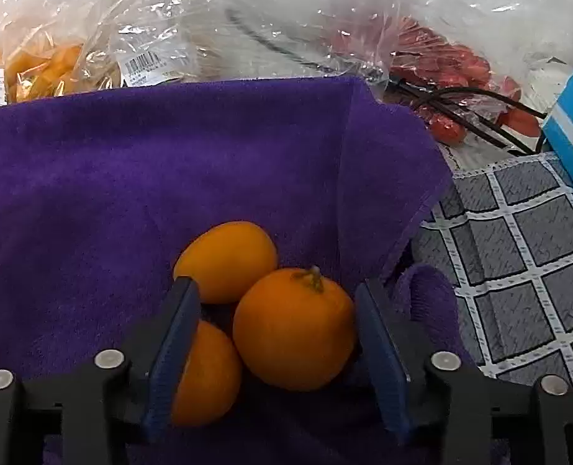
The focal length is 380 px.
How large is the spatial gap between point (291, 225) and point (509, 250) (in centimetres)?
11.3

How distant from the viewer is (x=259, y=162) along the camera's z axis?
208mm

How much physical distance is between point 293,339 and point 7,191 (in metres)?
0.209

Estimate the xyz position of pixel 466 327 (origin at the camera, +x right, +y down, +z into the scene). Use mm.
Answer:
(79, 44, 152)

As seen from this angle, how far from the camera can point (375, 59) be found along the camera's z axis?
0.212 metres

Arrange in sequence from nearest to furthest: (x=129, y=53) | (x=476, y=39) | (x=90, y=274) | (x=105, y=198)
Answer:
(x=90, y=274) → (x=105, y=198) → (x=129, y=53) → (x=476, y=39)

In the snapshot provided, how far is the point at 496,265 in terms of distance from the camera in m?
0.168

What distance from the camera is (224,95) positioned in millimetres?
205

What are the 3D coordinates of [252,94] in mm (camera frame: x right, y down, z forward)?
(-19, -77, 204)

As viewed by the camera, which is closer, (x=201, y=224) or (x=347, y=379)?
(x=347, y=379)

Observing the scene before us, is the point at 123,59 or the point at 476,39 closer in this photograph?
the point at 123,59

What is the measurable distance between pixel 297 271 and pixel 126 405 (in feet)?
0.252

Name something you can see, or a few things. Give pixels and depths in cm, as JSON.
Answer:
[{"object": "stemmed fruit", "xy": [293, 329], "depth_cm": 11.7}, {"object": "purple terry towel", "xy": [97, 190], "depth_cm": 20.0}]

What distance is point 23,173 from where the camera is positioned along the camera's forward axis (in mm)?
209

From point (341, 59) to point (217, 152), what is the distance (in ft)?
0.312

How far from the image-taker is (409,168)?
165 mm

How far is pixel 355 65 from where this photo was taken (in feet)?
0.703

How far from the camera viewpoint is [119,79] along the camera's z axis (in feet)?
0.750
